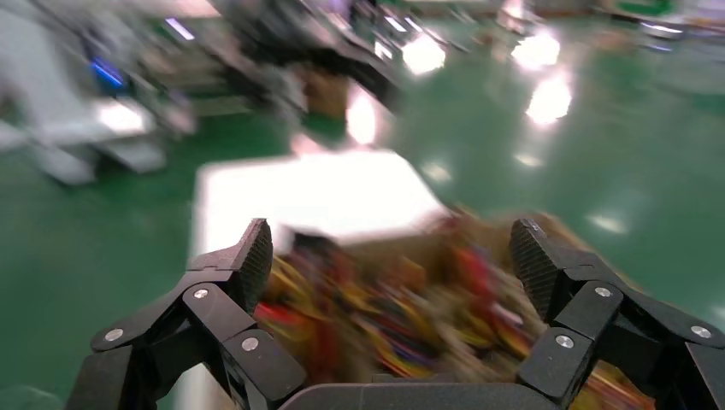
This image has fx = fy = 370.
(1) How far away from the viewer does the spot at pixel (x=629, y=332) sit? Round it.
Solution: approx. 4 inches
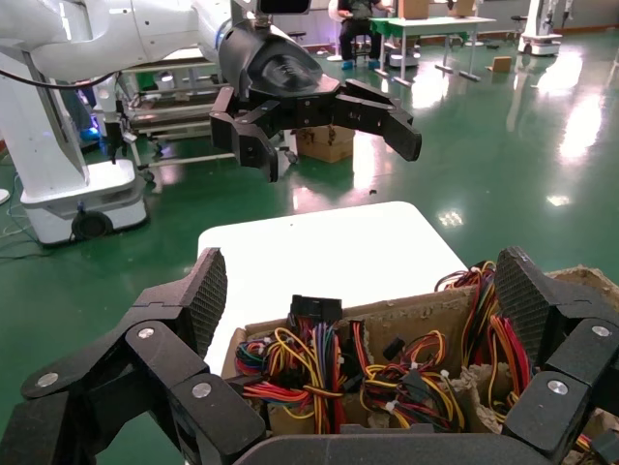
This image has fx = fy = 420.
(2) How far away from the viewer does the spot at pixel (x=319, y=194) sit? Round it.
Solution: approx. 102 inches
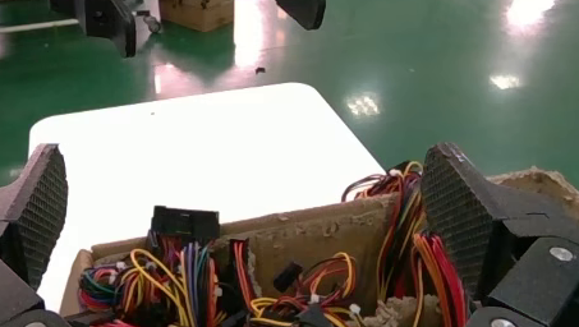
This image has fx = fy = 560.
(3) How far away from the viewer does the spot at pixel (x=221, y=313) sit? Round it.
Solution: approx. 14 inches
